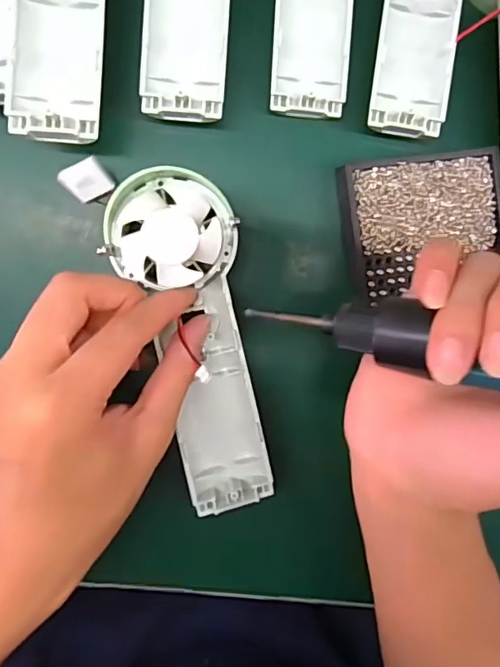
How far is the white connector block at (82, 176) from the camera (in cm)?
27.8
